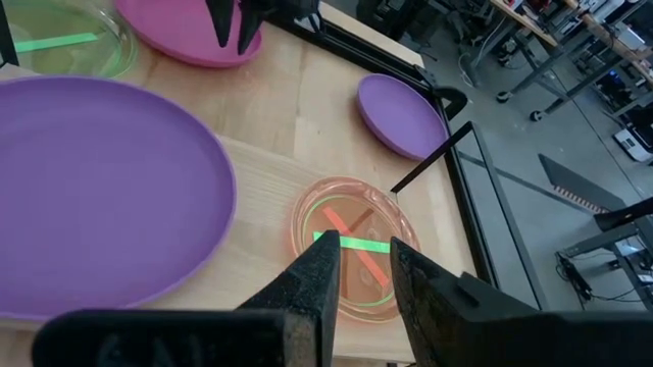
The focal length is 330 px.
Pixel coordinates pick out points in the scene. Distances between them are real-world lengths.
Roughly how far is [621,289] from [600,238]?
0.467m

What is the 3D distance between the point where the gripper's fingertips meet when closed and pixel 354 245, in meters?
0.236

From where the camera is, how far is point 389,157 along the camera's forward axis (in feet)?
1.703

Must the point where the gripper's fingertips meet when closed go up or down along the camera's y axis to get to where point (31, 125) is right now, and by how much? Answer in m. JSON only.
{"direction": "up", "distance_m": 0.063}

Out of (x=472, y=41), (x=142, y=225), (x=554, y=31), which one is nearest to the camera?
(x=142, y=225)

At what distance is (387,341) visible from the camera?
299 mm

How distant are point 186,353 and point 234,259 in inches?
9.76

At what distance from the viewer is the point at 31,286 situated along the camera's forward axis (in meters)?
0.201

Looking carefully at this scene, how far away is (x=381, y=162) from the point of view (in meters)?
0.503

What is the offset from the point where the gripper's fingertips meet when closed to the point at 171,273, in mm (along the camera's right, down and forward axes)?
(-123, 45, 126)

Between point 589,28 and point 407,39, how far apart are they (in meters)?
1.559

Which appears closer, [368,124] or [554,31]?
[368,124]

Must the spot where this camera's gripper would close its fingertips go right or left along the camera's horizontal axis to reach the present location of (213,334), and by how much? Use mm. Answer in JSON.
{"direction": "left", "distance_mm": 23}

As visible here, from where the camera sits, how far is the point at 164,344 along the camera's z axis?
0.121 ft

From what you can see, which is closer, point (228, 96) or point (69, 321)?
point (69, 321)

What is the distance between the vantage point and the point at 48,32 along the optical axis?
0.344 meters

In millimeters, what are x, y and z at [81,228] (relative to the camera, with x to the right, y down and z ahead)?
(-175, 31, 231)

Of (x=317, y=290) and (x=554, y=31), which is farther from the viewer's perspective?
(x=554, y=31)

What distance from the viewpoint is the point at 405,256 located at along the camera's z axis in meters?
0.087

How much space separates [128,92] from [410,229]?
307mm

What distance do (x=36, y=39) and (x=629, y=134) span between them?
6.059 metres

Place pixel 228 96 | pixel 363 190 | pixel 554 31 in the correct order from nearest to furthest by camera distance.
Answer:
pixel 363 190, pixel 228 96, pixel 554 31

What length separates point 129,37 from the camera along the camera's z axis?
1.285 feet

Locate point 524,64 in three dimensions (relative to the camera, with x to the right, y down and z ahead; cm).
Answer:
(217.0, -133.2, 364.4)

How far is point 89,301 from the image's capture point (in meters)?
0.211

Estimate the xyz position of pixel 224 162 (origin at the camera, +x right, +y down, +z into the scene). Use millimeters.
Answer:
(-90, -19, 285)

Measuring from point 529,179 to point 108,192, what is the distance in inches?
115.21
